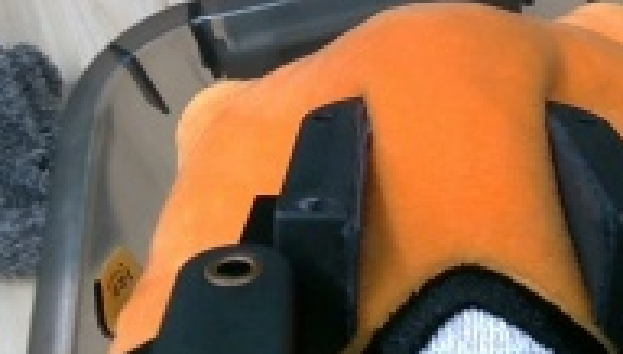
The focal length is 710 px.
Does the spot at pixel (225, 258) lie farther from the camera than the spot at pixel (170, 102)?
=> no
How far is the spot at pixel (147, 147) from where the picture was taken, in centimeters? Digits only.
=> 20.3
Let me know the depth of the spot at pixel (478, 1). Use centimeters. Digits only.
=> 20.1
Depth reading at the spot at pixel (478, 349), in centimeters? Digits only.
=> 7.5
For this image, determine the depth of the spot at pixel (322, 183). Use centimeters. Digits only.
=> 8.0
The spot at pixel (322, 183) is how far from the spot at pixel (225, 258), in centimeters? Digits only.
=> 1.4
